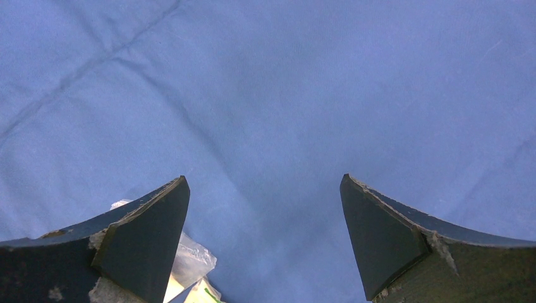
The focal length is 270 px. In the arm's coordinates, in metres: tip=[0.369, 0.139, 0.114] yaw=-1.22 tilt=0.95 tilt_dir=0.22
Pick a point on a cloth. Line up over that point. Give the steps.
Cloth: at (259, 97)
Spot straight below the gripper: (245, 176)
Offset right in the picture ≈ 0.013 m
Offset up in the picture ≈ 0.073 m
Picture right, in the arm's axes = (cos(yaw), sin(yaw)) = (cos(-1.22), sin(-1.22)) = (0.344, -0.939)
Picture up, in the arm's axes = (-sin(yaw), cos(yaw)) = (0.939, 0.344)
Move = offset right * picture right + offset up * picture up = 0.013 * (0.344, -0.939) + 0.073 * (0.939, 0.344) = (0.073, 0.013) m
Target = tip + move = (0.369, 0.139) + (0.073, 0.013) = (0.442, 0.152) m
Length of the move = sqrt(0.073^2 + 0.013^2) = 0.074 m
Lined up to begin with (within 0.02 m)? 0.074 >= 0.02, so no
